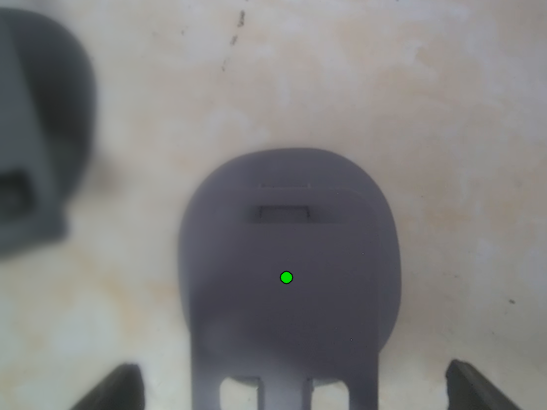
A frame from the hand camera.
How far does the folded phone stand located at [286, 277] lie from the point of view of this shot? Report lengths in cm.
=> 10.3 cm
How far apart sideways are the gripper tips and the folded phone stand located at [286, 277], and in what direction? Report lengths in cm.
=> 0.4 cm to the left
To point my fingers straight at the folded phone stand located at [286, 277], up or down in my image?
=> Up
